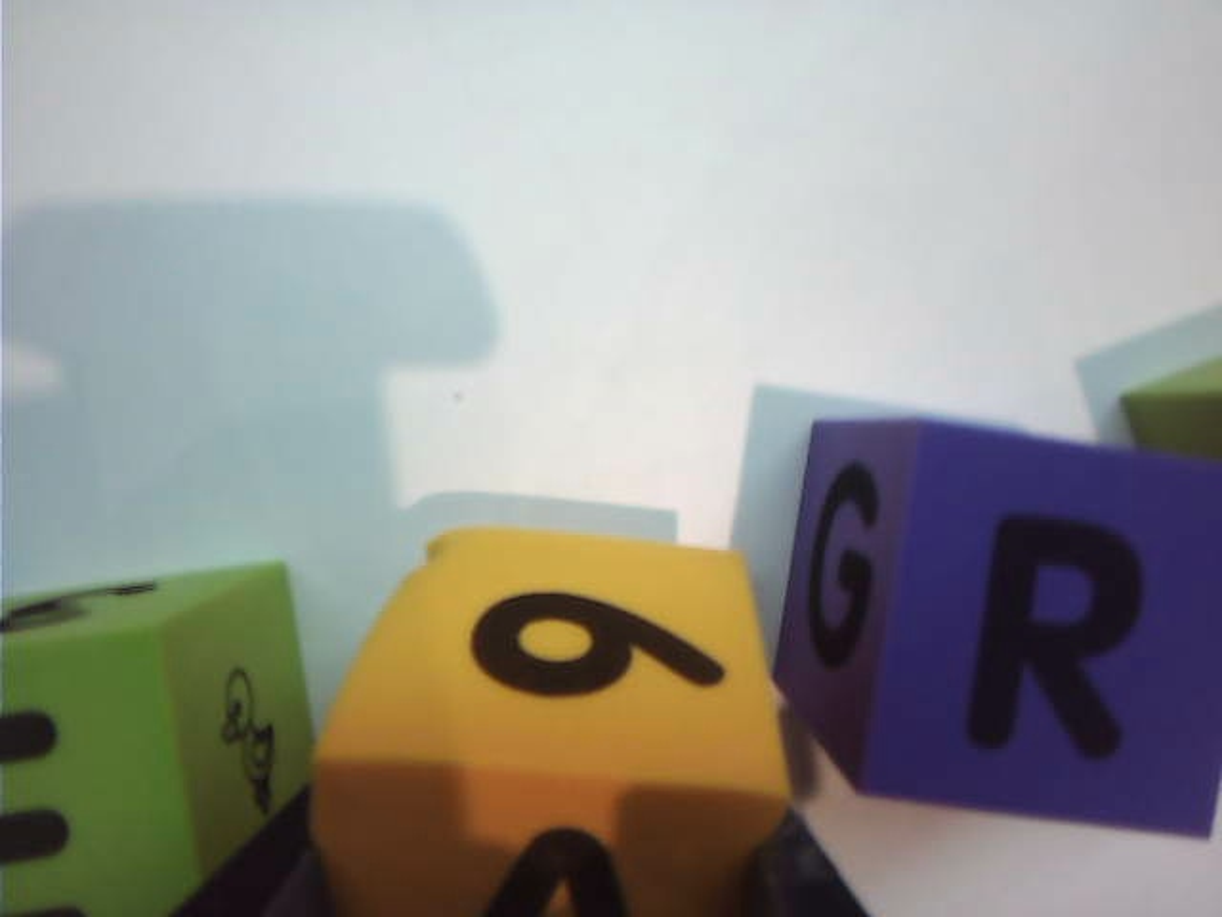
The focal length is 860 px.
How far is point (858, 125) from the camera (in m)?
0.160
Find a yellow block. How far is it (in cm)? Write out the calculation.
Pixel: (545, 682)
Opposite edges: (329, 723), (776, 723)
Size in pixels = 776 - 329 = 447 px
Physical size ≈ 4.7 cm
Distance = focal length * physical size / size in pixels = 860 * 4.7 / 447 = 9.0 cm
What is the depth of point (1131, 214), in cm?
16.5
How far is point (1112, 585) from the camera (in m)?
0.114
